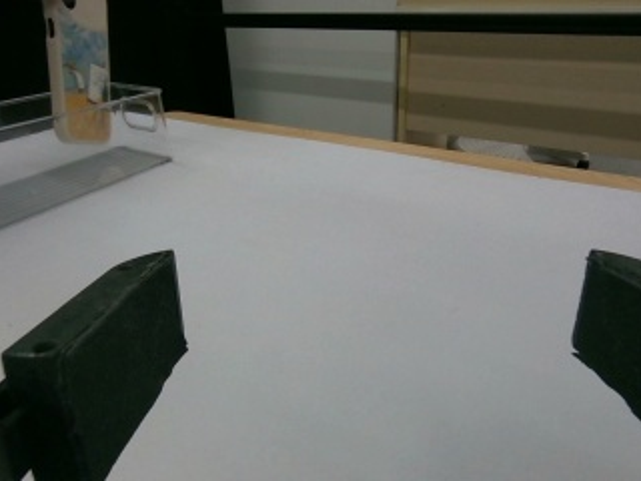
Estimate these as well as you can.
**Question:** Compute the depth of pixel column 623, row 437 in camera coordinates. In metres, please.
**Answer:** About 0.168 metres

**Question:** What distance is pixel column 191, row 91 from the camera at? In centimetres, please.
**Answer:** About 139.7 centimetres

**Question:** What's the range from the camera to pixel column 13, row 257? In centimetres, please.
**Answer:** About 31.2 centimetres

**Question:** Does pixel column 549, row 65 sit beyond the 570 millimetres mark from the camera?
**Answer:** Yep

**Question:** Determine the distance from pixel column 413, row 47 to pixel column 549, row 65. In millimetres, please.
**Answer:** About 425 millimetres

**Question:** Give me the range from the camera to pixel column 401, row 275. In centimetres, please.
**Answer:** About 27.2 centimetres

